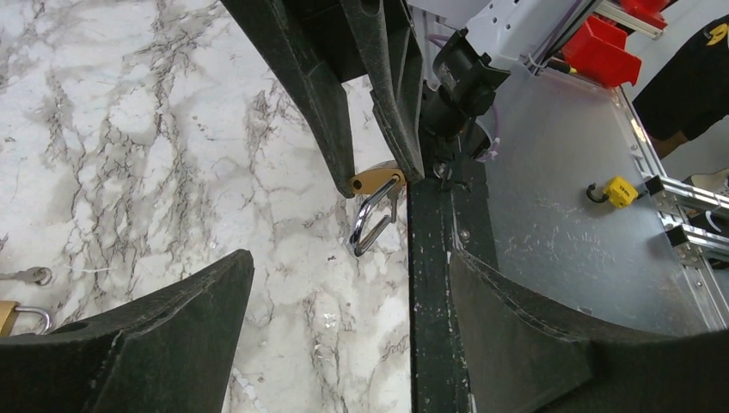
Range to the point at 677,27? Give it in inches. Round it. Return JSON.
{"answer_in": 76}

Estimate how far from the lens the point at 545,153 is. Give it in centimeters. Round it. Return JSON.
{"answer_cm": 65}

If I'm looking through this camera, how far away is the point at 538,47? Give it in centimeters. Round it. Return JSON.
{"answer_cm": 76}

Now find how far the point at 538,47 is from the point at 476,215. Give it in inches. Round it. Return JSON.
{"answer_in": 18}

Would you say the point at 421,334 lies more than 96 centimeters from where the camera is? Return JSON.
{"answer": false}

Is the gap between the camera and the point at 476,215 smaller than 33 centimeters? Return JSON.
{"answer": false}

